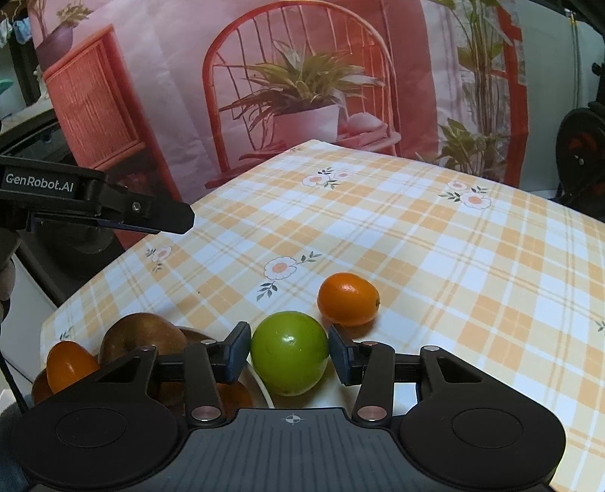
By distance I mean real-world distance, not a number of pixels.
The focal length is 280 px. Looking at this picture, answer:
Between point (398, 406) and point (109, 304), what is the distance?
30.6 cm

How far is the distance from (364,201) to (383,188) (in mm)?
39

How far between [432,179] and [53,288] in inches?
40.75

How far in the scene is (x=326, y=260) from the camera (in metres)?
0.246

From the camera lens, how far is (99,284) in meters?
0.316

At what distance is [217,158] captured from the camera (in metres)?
0.560

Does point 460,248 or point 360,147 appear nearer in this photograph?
point 460,248

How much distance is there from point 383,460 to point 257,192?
378 mm

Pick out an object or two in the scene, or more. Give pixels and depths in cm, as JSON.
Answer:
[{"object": "brown fruit", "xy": [142, 334], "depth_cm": 14.5}, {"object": "oval orange fruit", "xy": [348, 299], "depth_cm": 17.2}]

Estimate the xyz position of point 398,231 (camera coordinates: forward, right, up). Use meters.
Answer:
(0.252, 0.103, 0.032)

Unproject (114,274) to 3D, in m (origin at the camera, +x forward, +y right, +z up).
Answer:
(0.323, -0.232, -0.012)

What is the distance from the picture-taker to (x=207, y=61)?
424 millimetres

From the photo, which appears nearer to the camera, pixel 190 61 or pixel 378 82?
pixel 190 61

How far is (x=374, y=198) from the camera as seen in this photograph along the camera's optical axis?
30.8cm

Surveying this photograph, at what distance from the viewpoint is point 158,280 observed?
0.933 ft

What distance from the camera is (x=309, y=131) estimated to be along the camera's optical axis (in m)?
0.547

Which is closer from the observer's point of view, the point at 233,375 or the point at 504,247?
the point at 233,375

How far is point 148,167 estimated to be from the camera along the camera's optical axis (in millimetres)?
529
